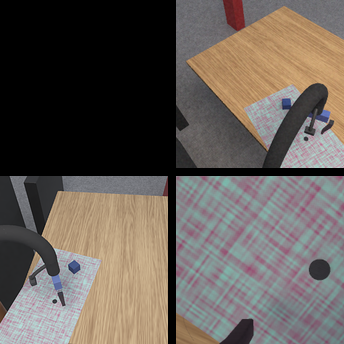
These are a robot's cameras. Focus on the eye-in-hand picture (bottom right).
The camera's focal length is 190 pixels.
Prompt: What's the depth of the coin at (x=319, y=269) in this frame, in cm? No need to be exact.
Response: 19 centimeters

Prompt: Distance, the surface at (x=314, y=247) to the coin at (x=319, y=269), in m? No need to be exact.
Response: 0.02 meters

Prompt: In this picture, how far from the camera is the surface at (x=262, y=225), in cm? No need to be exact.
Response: 20 centimeters

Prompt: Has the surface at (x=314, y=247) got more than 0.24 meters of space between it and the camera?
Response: nope

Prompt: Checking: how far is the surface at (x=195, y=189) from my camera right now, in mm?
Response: 210 millimeters

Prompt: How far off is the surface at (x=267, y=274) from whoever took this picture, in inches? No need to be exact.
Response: 8 inches

